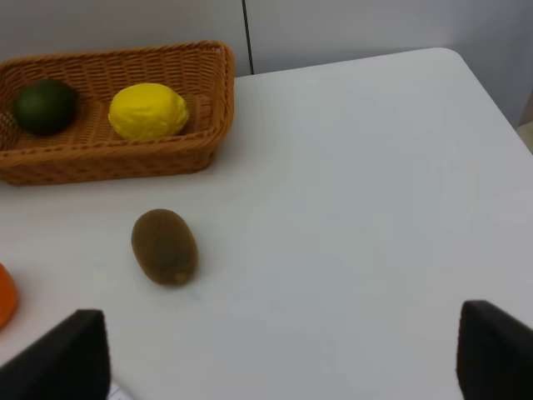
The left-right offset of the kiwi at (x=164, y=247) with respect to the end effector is 9.0 centimetres to the left.
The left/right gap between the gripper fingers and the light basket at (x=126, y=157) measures 14.2 centimetres to the left.
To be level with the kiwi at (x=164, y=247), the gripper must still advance 28.6 centimetres.
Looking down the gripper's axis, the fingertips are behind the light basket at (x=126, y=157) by 38.4 centimetres.
